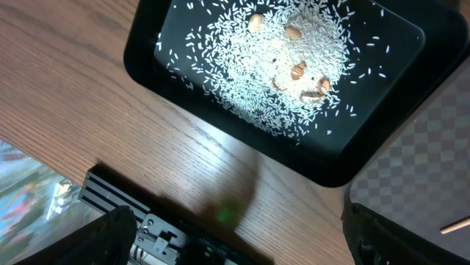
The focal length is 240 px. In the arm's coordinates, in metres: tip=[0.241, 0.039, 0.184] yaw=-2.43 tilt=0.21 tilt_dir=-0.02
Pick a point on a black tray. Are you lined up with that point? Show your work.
Black tray: at (421, 29)
Going straight down, the gripper lands at: (262, 110)
Gap right in the picture: about 0.147 m
Gap up in the picture: about 0.086 m
Picture right, in the arm's axes = (cos(yaw), sin(yaw)) = (cos(-2.43), sin(-2.43)) = (-0.757, -0.653)
Picture up, in the arm's axes = (-sin(yaw), cos(yaw)) = (0.653, -0.757)
Move = gap right * picture right + gap up * picture up = 0.147 * (-0.757, -0.653) + 0.086 * (0.653, -0.757) = (-0.055, -0.161) m
Goal = tip + move = (0.241, 0.039) + (-0.055, -0.161) = (0.186, -0.122) m
Length of the move = sqrt((-0.055)^2 + (-0.161)^2) = 0.170 m
Lined up (within 0.02 m)? 0.170 >= 0.02, so no
